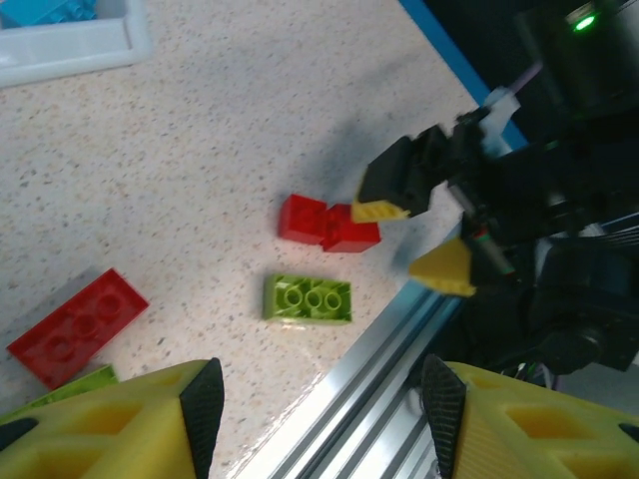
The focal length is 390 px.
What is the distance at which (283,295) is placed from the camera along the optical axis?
276mm

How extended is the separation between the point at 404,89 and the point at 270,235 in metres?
0.263

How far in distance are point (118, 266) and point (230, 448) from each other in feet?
0.451

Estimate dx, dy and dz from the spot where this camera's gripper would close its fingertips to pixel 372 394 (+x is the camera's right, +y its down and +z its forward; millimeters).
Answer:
(41, 89, 215)

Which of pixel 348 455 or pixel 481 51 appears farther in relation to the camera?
pixel 481 51

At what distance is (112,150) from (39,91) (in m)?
0.060

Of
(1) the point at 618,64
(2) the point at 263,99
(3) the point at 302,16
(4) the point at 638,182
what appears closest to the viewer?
(1) the point at 618,64

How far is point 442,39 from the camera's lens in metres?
0.537

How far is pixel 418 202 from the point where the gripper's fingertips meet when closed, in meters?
0.164

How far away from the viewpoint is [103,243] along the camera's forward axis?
0.252 metres

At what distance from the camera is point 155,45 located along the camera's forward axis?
12.51 inches

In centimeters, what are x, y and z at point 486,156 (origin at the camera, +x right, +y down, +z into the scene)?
(10.9, -5.4, 25.3)

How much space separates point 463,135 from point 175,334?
0.223 metres

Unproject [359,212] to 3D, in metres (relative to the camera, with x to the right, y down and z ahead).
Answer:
(0.029, -0.019, 0.277)

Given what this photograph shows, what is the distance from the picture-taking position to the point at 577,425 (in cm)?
6.3

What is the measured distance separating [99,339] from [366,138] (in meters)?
0.296

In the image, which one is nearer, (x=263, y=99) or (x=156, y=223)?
(x=156, y=223)

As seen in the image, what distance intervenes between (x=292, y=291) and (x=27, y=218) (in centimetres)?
17.4

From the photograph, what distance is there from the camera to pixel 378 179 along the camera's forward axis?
0.256 meters

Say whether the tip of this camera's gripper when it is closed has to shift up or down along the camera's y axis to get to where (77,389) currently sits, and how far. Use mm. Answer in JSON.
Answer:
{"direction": "down", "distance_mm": 46}

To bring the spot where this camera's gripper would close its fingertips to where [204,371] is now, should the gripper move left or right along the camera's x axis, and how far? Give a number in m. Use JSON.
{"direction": "left", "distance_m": 0.026}

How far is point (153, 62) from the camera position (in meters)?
0.312

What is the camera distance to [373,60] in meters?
0.443

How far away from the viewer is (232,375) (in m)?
0.262

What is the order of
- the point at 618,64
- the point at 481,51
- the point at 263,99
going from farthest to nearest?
the point at 481,51
the point at 263,99
the point at 618,64

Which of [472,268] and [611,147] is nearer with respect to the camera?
[611,147]

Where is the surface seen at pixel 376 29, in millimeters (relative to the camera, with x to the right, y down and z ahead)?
(69, -253, 467)
